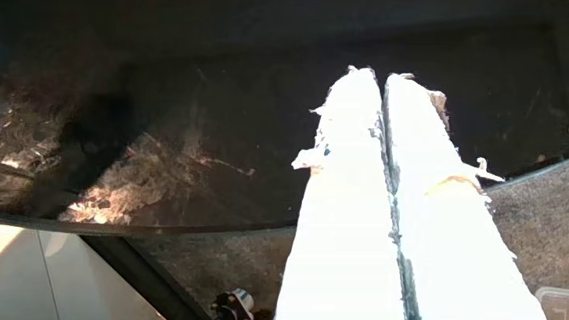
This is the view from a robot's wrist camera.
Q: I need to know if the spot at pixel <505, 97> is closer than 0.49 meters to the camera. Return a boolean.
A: True
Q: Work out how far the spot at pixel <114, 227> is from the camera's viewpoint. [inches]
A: 9 inches
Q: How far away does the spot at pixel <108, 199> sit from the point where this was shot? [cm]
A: 23 centimeters
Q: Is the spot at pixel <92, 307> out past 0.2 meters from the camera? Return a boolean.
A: True
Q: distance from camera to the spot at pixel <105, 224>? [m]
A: 0.22 meters
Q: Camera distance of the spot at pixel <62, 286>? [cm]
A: 41 centimeters
